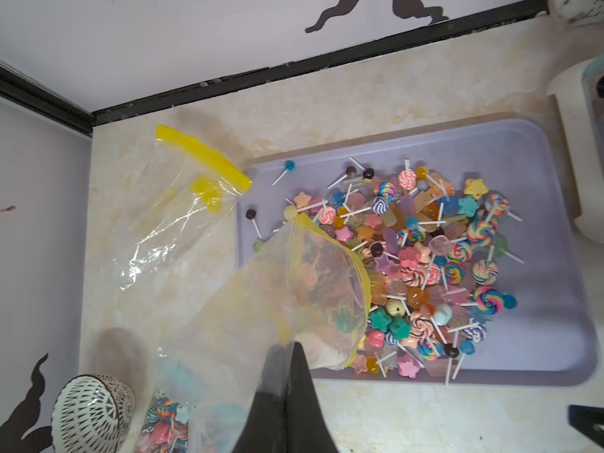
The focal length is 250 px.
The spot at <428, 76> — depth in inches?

approximately 13.3 in

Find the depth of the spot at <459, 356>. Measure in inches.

approximately 11.8 in

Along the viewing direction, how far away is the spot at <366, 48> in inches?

approximately 14.4 in

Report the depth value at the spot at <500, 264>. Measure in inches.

approximately 11.9 in

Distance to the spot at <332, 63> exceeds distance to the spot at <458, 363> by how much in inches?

approximately 2.9 in

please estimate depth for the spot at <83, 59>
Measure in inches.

approximately 13.6 in

